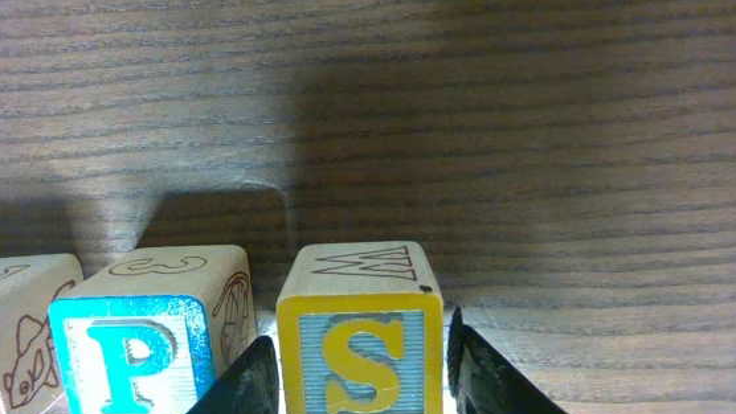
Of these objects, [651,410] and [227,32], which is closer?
[227,32]

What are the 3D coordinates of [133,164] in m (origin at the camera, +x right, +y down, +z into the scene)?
(-0.056, -0.010, 0.100)

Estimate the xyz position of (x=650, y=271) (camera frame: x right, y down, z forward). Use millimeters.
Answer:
(69, 16, 106)

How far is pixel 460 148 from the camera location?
0.100m

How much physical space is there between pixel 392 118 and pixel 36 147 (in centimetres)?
8.4

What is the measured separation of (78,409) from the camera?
0.080m

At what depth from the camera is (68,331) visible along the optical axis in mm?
76

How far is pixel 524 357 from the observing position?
0.111 m

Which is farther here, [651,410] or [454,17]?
[651,410]

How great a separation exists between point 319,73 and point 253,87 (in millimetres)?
15

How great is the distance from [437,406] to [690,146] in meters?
0.082

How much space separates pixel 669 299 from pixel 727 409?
3.7 cm

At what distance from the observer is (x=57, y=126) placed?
9.8 cm

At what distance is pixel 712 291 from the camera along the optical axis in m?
0.107

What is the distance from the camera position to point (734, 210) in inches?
4.06

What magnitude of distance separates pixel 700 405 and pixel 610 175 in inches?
2.70

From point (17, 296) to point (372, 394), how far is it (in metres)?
0.075

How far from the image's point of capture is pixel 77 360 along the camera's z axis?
0.254ft

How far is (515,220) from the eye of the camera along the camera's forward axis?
10.3 centimetres

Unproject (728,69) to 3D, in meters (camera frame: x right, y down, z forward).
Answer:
(0.079, -0.030, 0.097)
